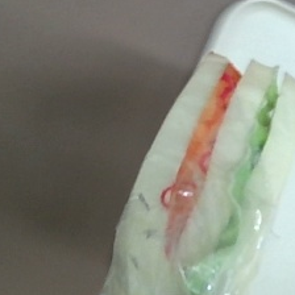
In camera coordinates, the sandwich at pixel (x=213, y=211) has a depth of 0.143 metres.
In this image, the depth of the spot at (x=175, y=27) is roughly 0.388 metres.
The distance from the camera to the spot at (x=36, y=57) is 0.406 metres.
The nearer to the camera, of the spot at (x=174, y=173) and the spot at (x=39, y=36), is the spot at (x=174, y=173).
Depth-wise, the spot at (x=282, y=245) exceeds the spot at (x=190, y=155) by 0.255 metres.
The spot at (x=148, y=102) sits 0.401 metres from the camera.
The distance from the spot at (x=282, y=245) to the sandwich at pixel (x=213, y=211) is 0.286 metres.
